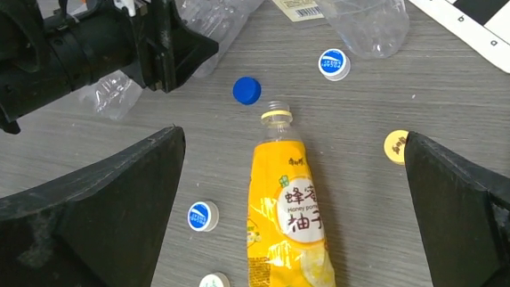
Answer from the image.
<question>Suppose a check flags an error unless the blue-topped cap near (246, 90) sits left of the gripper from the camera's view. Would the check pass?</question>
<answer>Yes.</answer>
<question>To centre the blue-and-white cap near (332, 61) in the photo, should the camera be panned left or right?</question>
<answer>Right.</answer>
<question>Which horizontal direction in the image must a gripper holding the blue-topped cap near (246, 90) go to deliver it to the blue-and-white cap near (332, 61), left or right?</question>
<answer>Right.</answer>
